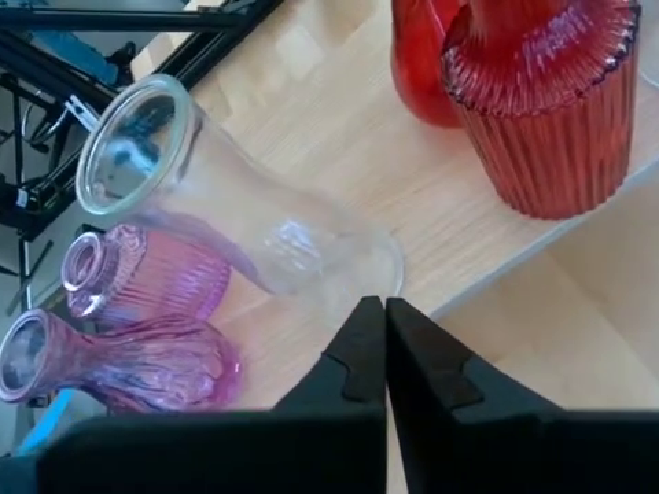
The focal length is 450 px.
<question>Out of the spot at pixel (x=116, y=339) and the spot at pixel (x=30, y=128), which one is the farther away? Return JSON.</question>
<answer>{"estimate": "spot at pixel (x=30, y=128)"}</answer>
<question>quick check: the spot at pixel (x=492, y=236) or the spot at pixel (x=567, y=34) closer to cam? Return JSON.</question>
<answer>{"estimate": "spot at pixel (x=567, y=34)"}</answer>
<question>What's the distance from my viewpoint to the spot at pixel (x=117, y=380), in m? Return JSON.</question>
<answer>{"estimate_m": 0.201}</answer>
